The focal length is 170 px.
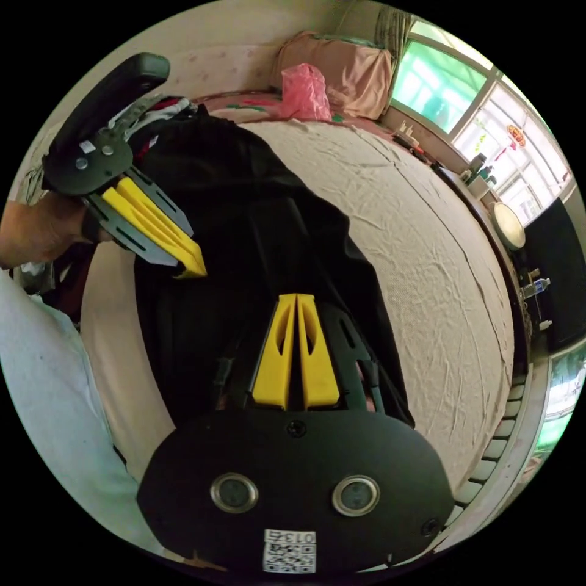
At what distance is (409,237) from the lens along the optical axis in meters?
0.278

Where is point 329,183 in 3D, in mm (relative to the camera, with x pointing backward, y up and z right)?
(-279, 219, 69)

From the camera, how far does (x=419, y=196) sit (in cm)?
35.6

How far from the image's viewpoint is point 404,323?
0.216 meters

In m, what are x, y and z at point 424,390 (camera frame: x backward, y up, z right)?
(-0.190, -0.140, 0.200)

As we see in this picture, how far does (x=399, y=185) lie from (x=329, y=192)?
0.838 ft

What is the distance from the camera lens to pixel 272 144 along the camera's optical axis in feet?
0.978

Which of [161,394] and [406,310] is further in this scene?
[406,310]

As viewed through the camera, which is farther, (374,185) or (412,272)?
(374,185)

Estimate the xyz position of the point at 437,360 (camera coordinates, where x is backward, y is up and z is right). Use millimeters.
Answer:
(-209, -102, 239)

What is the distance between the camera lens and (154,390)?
0.133m

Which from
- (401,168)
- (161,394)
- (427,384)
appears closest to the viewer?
(161,394)

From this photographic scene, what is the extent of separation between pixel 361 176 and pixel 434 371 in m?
0.416

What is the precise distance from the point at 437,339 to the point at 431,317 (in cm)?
4.0

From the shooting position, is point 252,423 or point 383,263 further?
point 383,263

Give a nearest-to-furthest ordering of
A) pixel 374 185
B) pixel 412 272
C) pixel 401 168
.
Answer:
pixel 412 272, pixel 374 185, pixel 401 168

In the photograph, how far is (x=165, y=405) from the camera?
0.132 metres

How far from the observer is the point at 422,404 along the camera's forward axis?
0.599 feet

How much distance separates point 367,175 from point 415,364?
40.8 centimetres

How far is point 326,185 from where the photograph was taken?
0.275 m

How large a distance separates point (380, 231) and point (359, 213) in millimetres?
47

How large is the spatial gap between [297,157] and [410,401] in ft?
1.597

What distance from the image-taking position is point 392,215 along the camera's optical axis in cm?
28.7
